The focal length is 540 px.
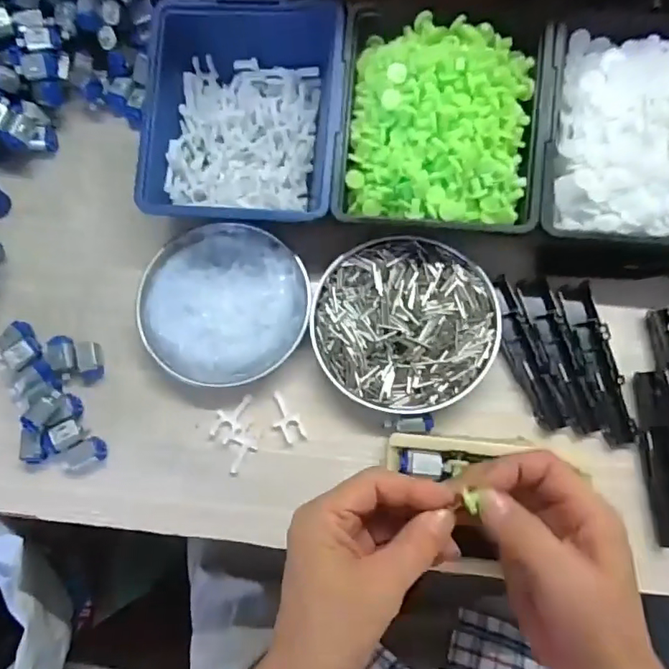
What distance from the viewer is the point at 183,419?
1.320ft

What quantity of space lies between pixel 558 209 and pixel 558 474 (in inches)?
7.80

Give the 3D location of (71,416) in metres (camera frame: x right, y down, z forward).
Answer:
(-0.201, 0.063, 0.392)

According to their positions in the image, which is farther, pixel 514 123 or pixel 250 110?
pixel 250 110

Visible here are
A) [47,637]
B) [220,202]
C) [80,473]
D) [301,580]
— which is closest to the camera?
[301,580]

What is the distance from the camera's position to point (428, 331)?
15.71 inches

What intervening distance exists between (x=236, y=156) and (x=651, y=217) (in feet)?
1.005

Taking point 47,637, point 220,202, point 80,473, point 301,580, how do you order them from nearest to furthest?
point 301,580 < point 80,473 < point 220,202 < point 47,637

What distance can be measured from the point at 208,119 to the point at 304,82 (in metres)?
0.084

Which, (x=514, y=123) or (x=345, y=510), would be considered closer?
(x=345, y=510)

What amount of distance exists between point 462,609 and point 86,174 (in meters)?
0.515

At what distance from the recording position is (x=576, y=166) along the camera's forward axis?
396 millimetres

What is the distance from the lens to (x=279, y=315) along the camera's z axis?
41.0 cm

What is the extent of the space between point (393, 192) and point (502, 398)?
0.565 feet

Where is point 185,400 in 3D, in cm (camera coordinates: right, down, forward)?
(-11.6, 5.1, 40.5)

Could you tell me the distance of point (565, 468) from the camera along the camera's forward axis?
0.294m

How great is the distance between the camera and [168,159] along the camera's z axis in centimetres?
42.3

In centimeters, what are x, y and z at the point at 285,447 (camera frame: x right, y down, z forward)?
(-3.8, 8.6, 39.8)

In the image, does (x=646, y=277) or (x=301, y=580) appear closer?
(x=301, y=580)

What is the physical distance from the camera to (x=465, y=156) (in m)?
0.387

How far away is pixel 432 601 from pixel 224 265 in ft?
1.191

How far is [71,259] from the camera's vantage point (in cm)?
43.4

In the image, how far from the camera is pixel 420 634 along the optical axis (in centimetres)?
48.5
